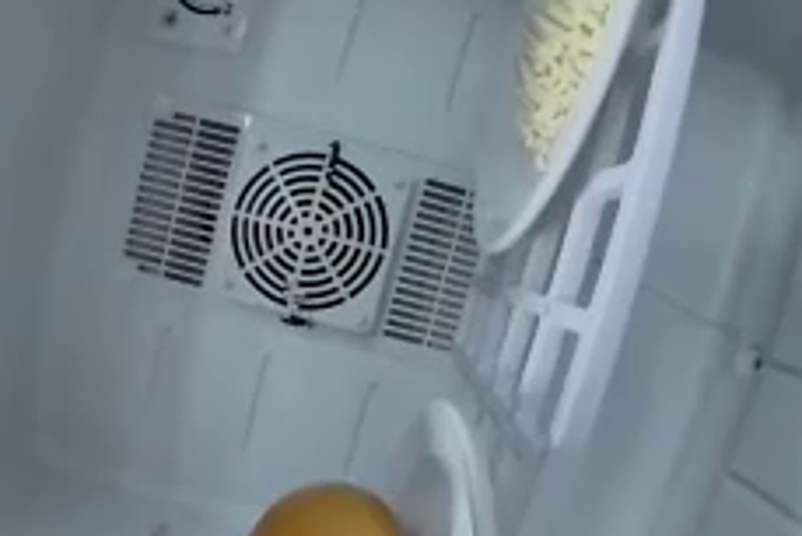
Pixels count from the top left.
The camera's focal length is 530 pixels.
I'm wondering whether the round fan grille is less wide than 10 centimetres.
yep
